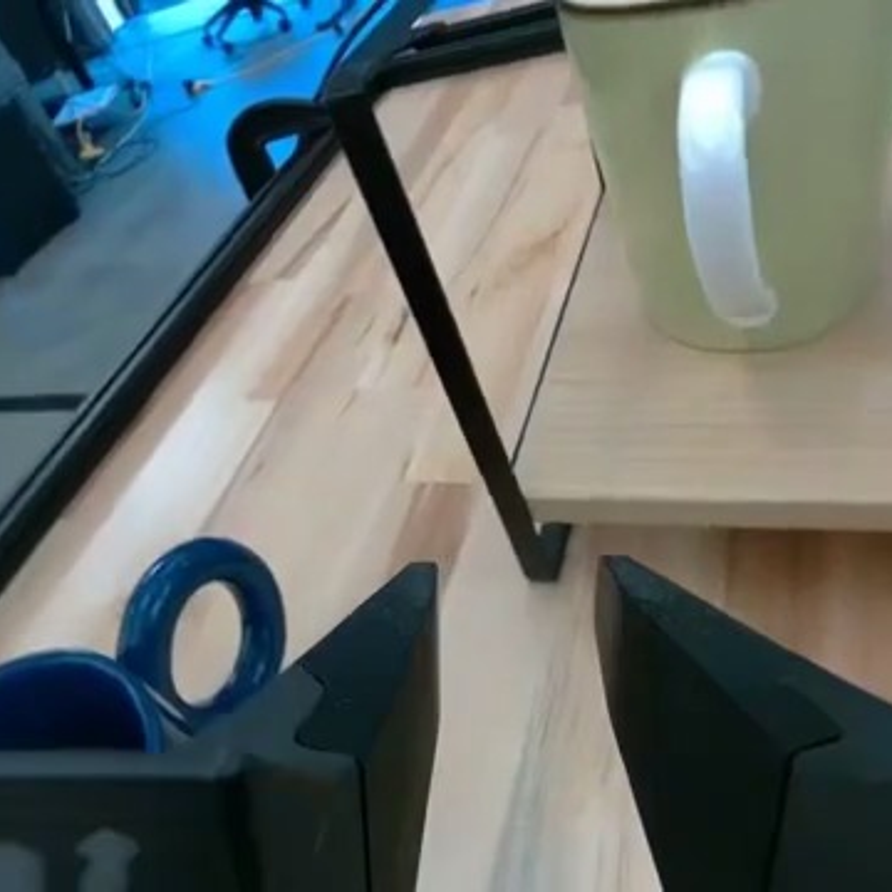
1. Would cropping away the right half of this picture keep the dark blue mug at <65, 697> in view?
Yes
2. Suppose the dark blue mug at <65, 697> was accidentally set down in the light green mug at <742, 87>'s spot. To return it, should it go right or left in this view?
Left
3. Cropping away the half of the image with the light green mug at <742, 87>, which half would be kept, left or right?
Left
